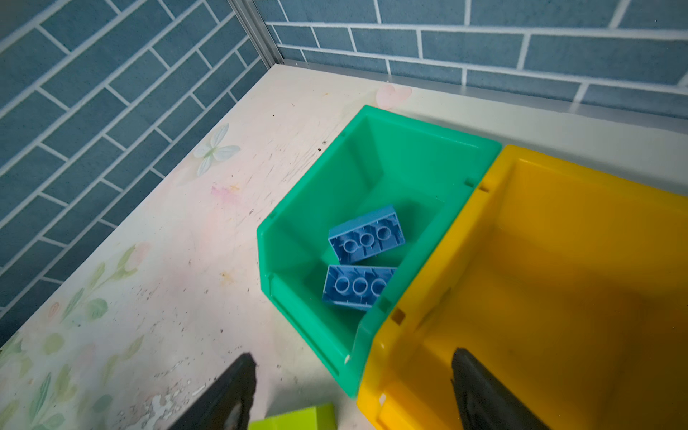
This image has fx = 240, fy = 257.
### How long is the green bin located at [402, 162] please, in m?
0.185 meters.

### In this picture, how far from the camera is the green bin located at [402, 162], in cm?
23.1 centimeters.

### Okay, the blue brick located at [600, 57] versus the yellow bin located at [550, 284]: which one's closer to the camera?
The yellow bin.

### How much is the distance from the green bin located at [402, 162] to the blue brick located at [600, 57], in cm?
20.4 centimeters.

